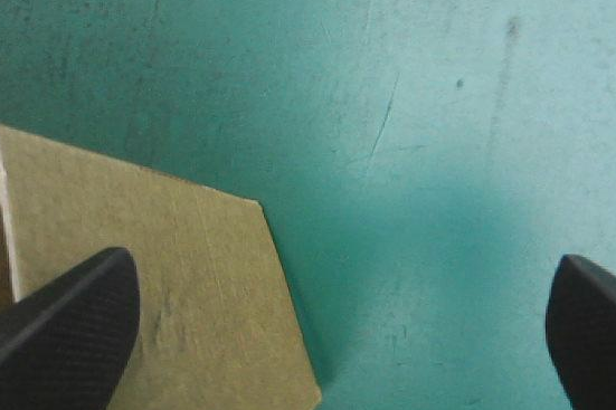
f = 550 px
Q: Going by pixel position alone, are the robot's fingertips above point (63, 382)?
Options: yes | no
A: yes
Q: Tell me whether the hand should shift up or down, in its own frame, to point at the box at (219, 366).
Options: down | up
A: down
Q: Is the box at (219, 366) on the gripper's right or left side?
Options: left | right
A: left
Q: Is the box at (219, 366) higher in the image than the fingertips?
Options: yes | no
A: no
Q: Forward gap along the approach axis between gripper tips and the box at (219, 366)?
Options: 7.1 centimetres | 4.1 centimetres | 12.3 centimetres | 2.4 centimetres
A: 4.1 centimetres
